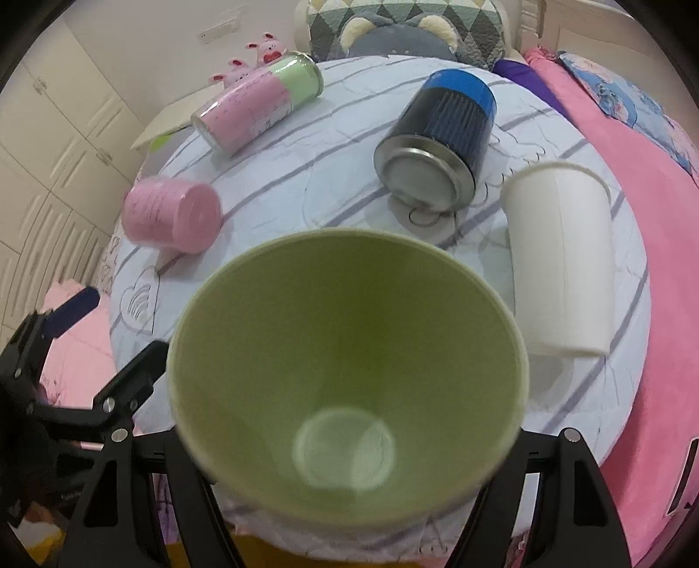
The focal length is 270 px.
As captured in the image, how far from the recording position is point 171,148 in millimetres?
815

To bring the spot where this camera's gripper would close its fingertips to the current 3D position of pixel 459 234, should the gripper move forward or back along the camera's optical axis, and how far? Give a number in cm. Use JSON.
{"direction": "forward", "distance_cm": 3.0}

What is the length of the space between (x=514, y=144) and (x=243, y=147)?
0.267m

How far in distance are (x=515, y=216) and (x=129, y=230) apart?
0.267 meters

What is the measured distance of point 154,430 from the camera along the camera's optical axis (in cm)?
15.1

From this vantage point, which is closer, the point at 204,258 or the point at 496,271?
the point at 496,271

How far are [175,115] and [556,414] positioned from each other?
1.652 metres

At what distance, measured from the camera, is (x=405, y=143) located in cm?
12.5

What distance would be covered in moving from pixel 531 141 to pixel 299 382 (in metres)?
0.273

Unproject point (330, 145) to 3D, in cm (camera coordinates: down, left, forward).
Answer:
(-13.6, 1.3, 21.1)

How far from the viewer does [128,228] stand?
0.525 ft

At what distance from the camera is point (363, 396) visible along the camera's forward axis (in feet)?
0.392

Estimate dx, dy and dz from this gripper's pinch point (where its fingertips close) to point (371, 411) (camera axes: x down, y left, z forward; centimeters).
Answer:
(1.7, -1.2, -0.9)

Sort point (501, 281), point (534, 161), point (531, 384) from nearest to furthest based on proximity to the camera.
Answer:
point (531, 384)
point (501, 281)
point (534, 161)

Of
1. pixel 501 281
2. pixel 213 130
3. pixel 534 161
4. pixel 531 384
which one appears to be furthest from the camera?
pixel 213 130

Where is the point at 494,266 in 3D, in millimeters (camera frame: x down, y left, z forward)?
(-20, -91, 146)

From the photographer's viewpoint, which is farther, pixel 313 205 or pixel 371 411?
pixel 313 205

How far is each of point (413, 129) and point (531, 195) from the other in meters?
0.071

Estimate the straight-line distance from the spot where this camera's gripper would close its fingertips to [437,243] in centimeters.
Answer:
9.8

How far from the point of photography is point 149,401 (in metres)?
0.159

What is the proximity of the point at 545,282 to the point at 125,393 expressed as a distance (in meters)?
0.192

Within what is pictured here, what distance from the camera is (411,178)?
0.144 metres

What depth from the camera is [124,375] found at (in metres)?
0.090

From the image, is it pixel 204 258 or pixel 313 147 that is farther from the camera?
pixel 313 147

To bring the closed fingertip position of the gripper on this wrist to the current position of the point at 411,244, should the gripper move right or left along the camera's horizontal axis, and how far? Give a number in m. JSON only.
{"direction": "right", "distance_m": 0.020}

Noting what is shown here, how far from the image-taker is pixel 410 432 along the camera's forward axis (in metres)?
0.105

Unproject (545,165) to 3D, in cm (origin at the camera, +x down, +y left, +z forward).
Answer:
(-6.4, -9.7, 9.0)
